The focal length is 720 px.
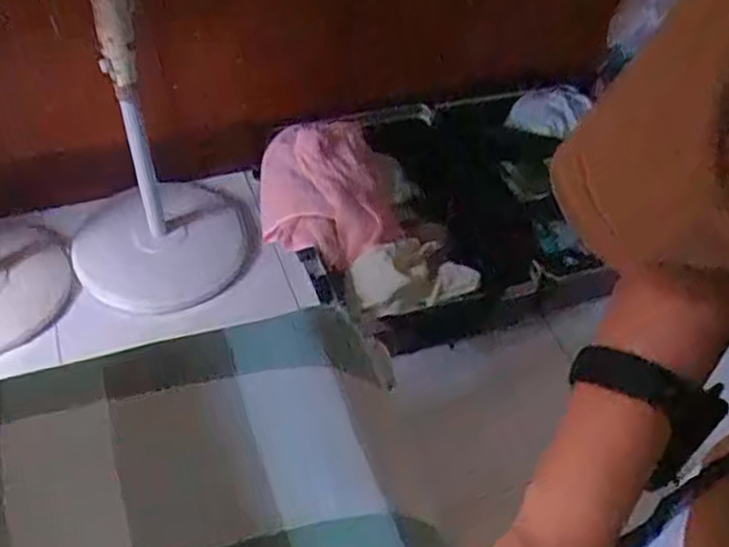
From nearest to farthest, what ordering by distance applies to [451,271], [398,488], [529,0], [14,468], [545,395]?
[14,468], [398,488], [545,395], [451,271], [529,0]

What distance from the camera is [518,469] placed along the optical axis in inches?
51.71

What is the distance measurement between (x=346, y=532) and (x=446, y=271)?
82.9cm

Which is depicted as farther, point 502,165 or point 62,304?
point 502,165

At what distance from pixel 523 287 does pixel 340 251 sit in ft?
1.268

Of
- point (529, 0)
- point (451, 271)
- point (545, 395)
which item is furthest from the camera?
point (529, 0)

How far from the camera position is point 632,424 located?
1.328ft

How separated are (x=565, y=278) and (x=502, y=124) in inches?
19.90

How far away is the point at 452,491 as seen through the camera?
126.8 centimetres

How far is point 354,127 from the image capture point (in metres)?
1.603

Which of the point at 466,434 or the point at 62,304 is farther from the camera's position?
the point at 62,304

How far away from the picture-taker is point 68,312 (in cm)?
157.1

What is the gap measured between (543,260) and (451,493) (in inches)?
20.18

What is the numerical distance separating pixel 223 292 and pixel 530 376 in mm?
660

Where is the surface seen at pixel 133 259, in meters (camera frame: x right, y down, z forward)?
(-0.533, -0.033, 1.655)

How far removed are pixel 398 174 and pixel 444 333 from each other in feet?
1.359

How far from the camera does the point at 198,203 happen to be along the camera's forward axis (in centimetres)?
170.9

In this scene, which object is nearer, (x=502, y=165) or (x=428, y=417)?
(x=428, y=417)

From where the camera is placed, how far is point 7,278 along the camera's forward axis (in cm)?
155.4

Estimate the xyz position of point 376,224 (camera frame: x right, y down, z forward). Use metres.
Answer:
(0.026, -0.105, 1.565)

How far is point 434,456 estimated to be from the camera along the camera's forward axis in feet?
4.230

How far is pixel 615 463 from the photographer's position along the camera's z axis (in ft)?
1.313

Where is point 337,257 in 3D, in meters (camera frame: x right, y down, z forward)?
(-0.058, -0.035, 1.546)
